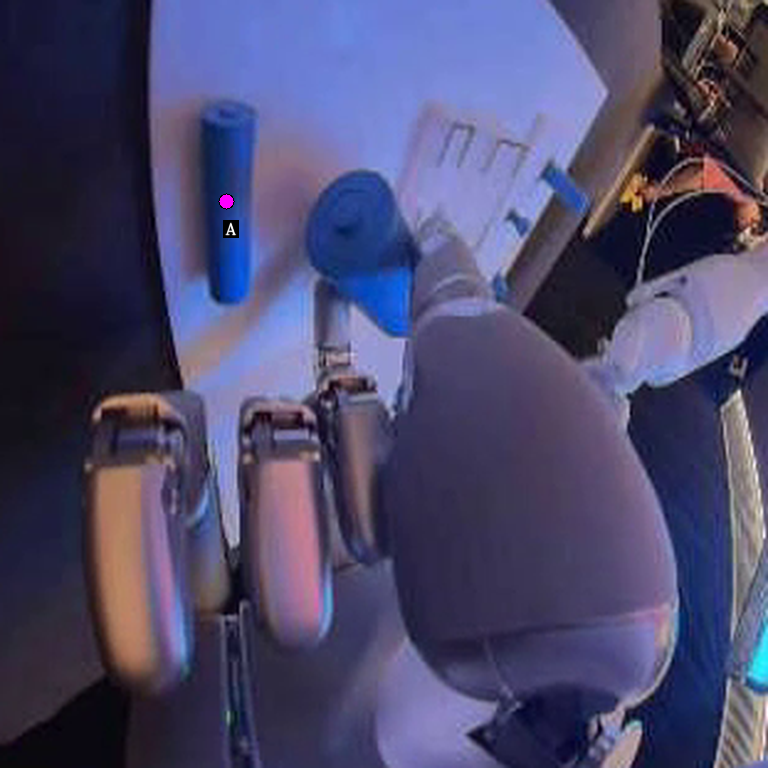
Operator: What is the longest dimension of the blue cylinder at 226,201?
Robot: 1.9 inches
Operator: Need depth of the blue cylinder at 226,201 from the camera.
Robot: 2.9 inches
